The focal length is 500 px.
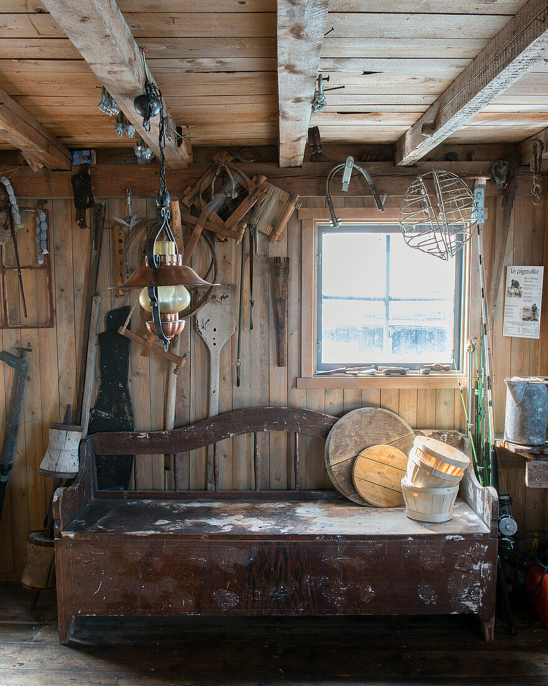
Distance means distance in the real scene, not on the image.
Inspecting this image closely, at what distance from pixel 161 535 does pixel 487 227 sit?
263cm

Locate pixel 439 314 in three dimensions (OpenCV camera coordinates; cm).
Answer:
(108, -18, 329)

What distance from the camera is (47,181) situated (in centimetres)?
314

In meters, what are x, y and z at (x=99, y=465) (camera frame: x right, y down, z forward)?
(-1.10, 0.77, 3.18)

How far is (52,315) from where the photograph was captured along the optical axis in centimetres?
321

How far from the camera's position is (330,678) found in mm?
2406

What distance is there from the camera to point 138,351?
3230 mm

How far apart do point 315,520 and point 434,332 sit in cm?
142

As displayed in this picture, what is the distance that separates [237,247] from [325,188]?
2.15ft

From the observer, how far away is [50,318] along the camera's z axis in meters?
3.21

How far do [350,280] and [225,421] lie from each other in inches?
47.4

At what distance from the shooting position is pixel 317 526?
8.85ft

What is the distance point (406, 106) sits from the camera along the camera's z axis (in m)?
2.51

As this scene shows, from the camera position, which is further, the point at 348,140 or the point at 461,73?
the point at 348,140

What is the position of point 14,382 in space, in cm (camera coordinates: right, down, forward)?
(-166, 25, 323)

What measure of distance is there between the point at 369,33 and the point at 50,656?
10.5ft

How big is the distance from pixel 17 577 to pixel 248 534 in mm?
1797

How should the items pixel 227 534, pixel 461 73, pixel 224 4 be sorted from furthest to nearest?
pixel 227 534
pixel 461 73
pixel 224 4

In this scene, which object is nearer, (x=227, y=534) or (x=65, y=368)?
(x=227, y=534)

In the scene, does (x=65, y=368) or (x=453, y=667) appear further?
(x=65, y=368)

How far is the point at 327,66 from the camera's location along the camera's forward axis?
2064 millimetres

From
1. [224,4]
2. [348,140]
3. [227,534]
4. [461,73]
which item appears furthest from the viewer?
[348,140]

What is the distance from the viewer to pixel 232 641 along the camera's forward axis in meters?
2.67
